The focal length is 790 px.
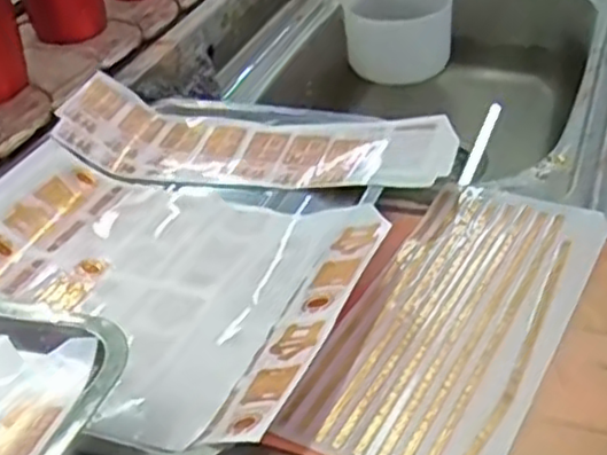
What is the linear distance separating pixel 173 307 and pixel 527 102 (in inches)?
21.99

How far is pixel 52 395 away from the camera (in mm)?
406

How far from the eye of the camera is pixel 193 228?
58.9cm

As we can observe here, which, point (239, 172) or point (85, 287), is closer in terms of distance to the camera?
point (85, 287)

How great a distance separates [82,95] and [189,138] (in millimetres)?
96

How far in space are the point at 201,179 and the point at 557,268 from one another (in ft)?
0.95

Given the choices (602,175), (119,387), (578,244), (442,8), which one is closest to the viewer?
(119,387)

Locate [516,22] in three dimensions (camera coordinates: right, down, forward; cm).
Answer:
(24.7, -23.7, 91.7)

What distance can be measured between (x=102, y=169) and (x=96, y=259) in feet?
0.36

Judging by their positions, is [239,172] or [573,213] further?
[239,172]

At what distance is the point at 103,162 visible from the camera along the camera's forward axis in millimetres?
657

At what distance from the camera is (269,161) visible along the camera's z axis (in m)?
0.64

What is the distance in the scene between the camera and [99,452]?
417mm

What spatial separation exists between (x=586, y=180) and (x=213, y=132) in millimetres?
306

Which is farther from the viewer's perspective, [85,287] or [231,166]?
[231,166]

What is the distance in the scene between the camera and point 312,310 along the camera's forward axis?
47.0 centimetres

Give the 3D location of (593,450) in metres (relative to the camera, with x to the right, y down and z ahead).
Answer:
(0.146, 0.112, 0.390)

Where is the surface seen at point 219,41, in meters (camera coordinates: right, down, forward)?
(-0.088, -0.196, 0.848)

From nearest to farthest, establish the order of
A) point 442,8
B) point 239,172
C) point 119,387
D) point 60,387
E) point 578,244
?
point 60,387 → point 119,387 → point 578,244 → point 239,172 → point 442,8

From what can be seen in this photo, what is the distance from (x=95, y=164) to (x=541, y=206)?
35.1cm

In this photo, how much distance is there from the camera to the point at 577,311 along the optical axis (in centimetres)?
48.3

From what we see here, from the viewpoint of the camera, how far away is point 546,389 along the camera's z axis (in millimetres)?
432

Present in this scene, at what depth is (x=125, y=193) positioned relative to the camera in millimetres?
631
